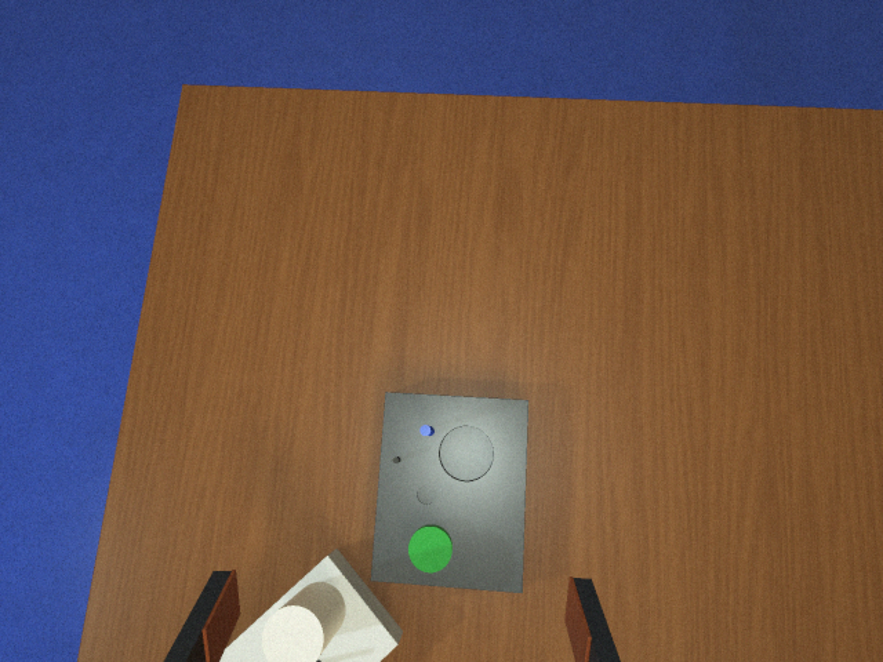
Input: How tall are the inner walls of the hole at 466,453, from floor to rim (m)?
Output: 0.015 meters
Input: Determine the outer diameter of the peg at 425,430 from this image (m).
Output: 0.008 meters
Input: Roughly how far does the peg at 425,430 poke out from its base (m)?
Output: 0.038 meters
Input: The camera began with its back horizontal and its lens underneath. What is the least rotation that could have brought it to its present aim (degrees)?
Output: 11°
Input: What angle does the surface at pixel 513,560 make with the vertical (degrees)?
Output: 90°
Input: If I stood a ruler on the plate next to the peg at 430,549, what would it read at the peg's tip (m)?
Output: 0.011 meters
